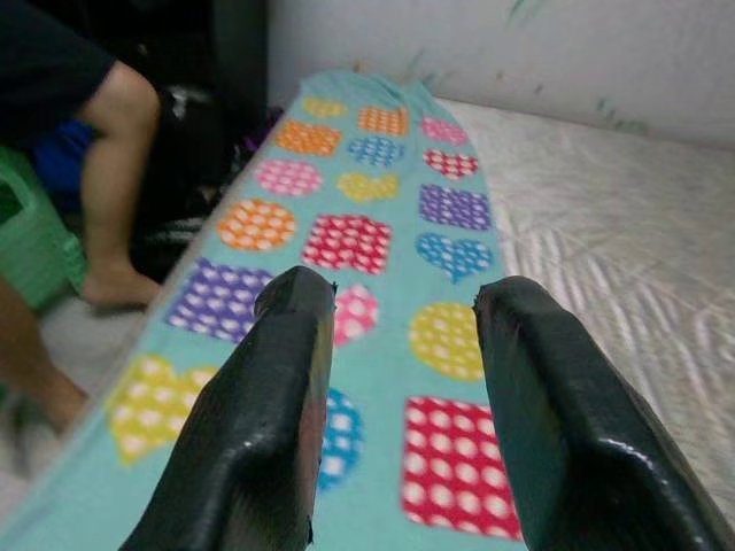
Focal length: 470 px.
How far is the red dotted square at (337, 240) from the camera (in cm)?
75.6
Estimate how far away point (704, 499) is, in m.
0.05
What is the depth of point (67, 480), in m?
0.42
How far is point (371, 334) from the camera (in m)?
0.60
